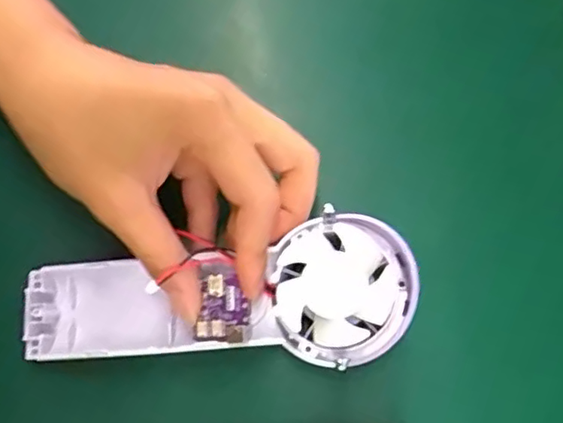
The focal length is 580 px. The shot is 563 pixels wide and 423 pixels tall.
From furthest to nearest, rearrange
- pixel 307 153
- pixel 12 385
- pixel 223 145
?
pixel 12 385 → pixel 307 153 → pixel 223 145

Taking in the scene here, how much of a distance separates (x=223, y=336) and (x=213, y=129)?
0.089 m

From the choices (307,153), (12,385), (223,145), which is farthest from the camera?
(12,385)

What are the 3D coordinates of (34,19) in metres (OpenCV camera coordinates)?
(-0.109, -0.085, 0.255)

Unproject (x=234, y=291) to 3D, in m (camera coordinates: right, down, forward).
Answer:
(-0.021, 0.035, 0.254)

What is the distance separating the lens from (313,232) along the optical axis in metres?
0.256

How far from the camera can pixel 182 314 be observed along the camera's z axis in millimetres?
252

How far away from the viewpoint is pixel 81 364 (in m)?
0.260

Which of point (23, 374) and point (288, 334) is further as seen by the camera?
point (23, 374)

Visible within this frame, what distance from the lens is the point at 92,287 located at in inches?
10.64

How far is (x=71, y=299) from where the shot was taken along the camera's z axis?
0.898ft

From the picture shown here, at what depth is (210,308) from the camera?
256mm

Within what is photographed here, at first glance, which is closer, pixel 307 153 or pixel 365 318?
pixel 365 318

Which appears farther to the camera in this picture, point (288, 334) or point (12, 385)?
point (12, 385)

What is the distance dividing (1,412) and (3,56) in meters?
0.190

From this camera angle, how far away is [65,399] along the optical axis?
1.035ft

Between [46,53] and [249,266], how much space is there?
0.408 ft

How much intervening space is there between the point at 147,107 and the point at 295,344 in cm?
11.5

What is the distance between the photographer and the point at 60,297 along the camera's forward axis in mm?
273

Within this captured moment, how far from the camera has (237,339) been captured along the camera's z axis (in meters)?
0.250

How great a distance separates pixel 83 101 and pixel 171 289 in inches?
3.37

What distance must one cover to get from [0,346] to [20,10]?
0.175 m

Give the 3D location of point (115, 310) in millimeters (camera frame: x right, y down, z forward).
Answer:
(-78, 46, 270)
